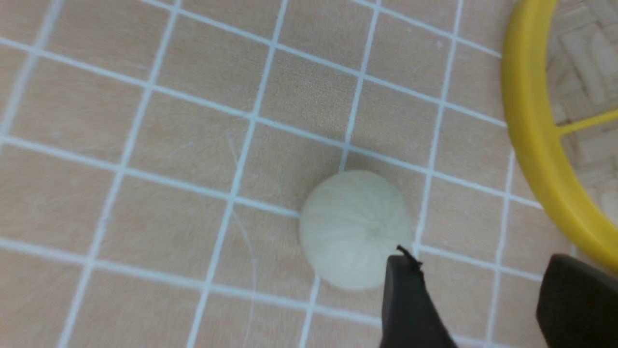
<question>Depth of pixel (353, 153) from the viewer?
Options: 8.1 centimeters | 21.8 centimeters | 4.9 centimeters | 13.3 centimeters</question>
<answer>21.8 centimeters</answer>
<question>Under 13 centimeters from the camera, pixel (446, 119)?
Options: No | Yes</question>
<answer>No</answer>
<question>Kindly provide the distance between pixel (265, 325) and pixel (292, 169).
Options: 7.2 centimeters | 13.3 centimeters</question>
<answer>7.2 centimeters</answer>
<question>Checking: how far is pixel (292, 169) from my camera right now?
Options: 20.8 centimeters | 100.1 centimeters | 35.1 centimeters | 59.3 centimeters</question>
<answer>20.8 centimeters</answer>
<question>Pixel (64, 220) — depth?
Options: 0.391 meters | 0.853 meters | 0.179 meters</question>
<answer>0.179 meters</answer>
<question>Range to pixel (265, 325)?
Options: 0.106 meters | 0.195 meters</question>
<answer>0.195 meters</answer>
